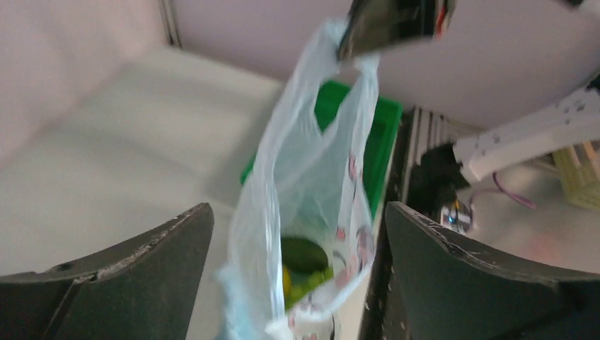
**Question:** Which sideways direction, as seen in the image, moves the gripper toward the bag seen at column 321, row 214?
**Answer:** right

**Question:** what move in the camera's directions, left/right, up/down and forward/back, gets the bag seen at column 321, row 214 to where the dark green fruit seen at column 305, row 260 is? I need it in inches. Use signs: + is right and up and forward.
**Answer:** -1.1, -2.8, -1.0

